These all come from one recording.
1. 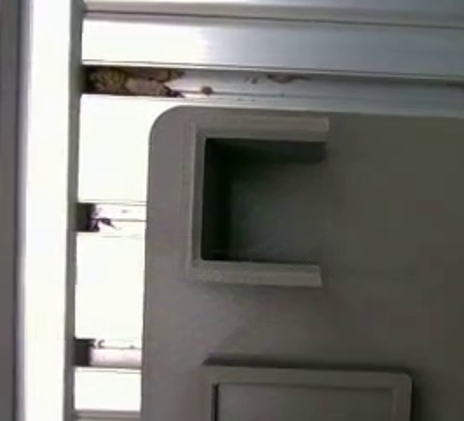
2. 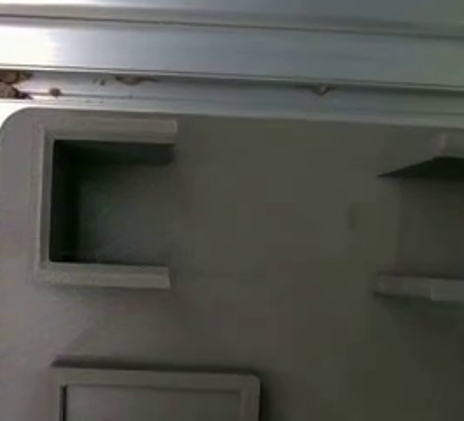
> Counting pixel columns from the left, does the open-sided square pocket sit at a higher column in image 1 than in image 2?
yes
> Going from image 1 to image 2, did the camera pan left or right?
right
